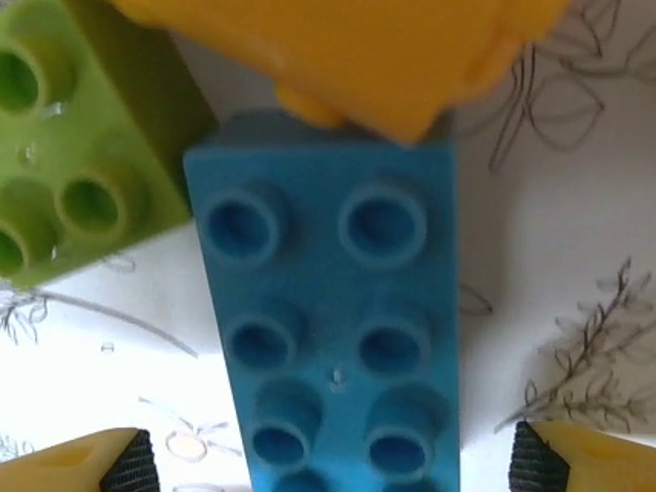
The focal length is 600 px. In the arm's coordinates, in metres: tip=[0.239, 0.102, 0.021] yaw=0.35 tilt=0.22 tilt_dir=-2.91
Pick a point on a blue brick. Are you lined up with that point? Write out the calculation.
Blue brick: pixel (330, 364)
Spot straight below the gripper: (333, 452)
Offset right in the image ≈ 0.002 m
Offset up in the image ≈ 0.022 m
Image right, in the arm's axes = (cos(yaw), sin(yaw)) = (cos(0.35), sin(0.35)) = (0.939, 0.343)
Image up, in the arm's axes = (-sin(yaw), cos(yaw)) = (-0.343, 0.939)
Move = offset right · image right + offset up · image up = 0.002 · (0.939, 0.343) + 0.022 · (-0.343, 0.939) = (-0.006, 0.021) m
Target = tip + move = (0.239, 0.102) + (-0.006, 0.021) = (0.233, 0.123) m
Length of the move = √((-0.006)² + 0.021²) = 0.022 m
Lined up (within 0.02 m)? 0.022 ≥ 0.02, so no
